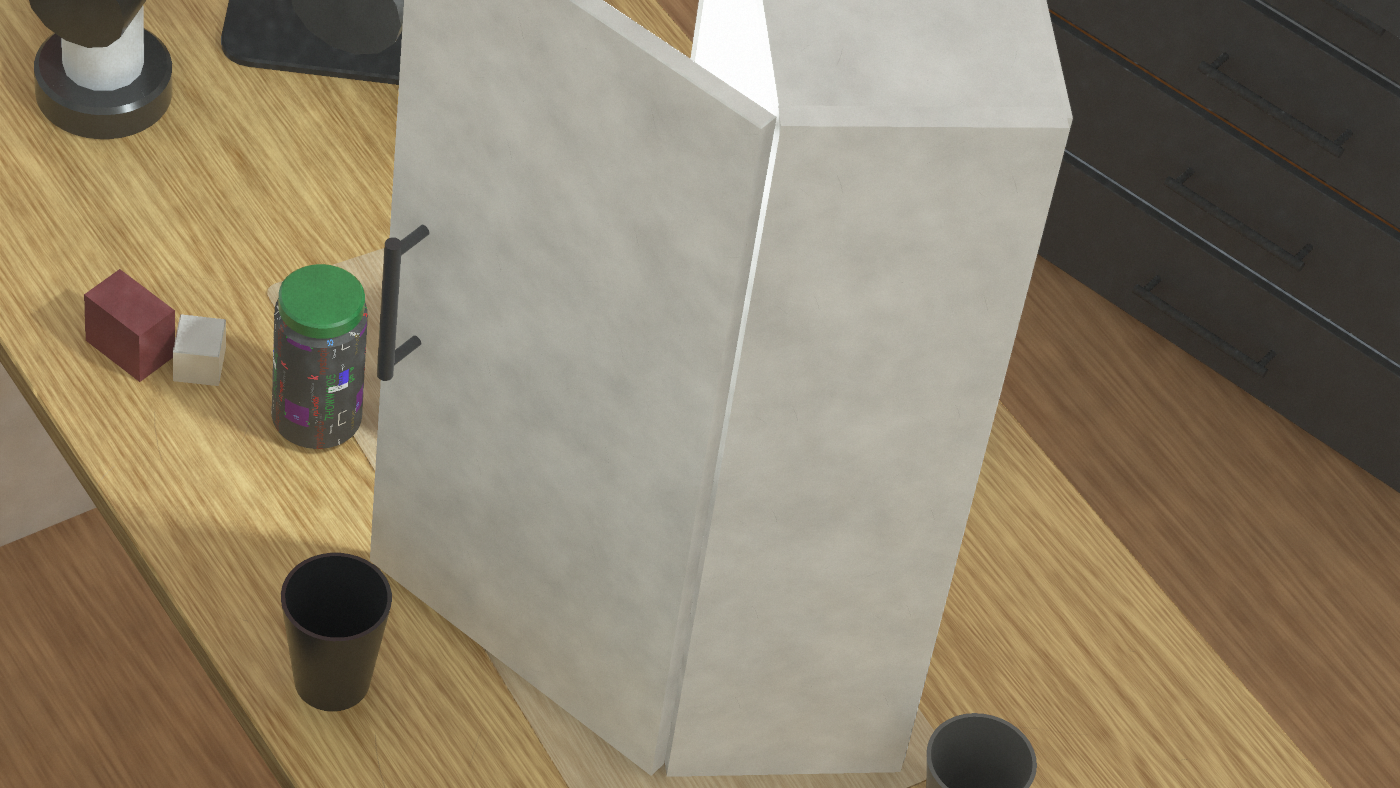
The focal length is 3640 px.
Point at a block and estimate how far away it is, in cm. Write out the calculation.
Location: (199, 350)
Opposite edges: (195, 383), (203, 317)
Size in pixels = √((203 - 195)² + (383 - 317)²) = 66 px
Physical size ≈ 5.0 cm
Distance from the camera = focal length × physical size / size in pixels = 3640 × 5.0 / 66 = 275.8 cm
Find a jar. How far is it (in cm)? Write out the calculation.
Location: (319, 356)
Opposite edges: (273, 355), (364, 357)
Size in pixels = √((364 - 273)² + (357 - 355)²) = 91 px
Physical size ≈ 6.5 cm
Distance from the camera = focal length × physical size / size in pixels = 3640 × 6.5 / 91 = 260.0 cm
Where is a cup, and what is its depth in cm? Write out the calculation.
Location: (334, 627)
Opposite edges: (336, 553), (336, 710)
Size in pixels = 710 - 553 = 157 px
Physical size ≈ 11.1 cm
Distance from the camera = focal length × physical size / size in pixels = 3640 × 11.1 / 157 = 257.4 cm
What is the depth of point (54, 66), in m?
2.843
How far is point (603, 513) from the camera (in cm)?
235.7
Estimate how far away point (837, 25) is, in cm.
208.3
